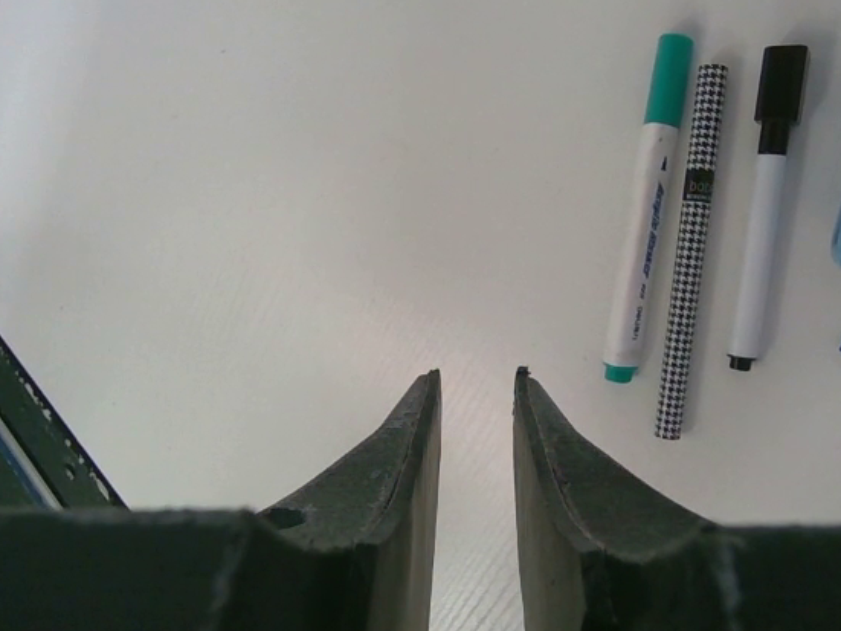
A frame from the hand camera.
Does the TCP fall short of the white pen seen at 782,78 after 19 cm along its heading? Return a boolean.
False

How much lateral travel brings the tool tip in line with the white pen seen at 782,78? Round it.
Right by 10 cm.

